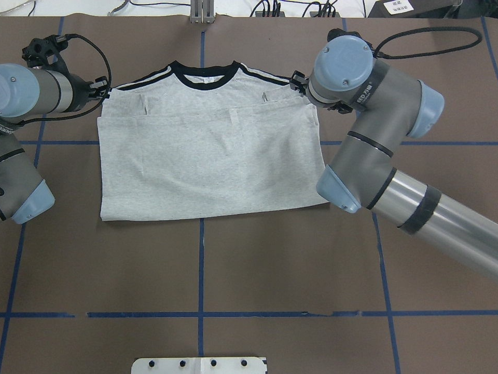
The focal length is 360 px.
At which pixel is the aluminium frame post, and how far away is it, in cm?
(201, 11), 99.2 cm
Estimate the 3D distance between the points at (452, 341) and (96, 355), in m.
0.73
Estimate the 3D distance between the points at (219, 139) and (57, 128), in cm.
40.6
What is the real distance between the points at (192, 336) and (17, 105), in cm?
53.3
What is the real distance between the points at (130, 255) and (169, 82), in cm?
45.9
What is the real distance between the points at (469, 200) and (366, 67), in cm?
55.8
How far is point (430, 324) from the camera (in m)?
0.76
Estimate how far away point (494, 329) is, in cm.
76.0
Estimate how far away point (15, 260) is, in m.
0.79
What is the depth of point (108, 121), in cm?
89.5
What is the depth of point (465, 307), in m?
0.77
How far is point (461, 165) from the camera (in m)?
0.89
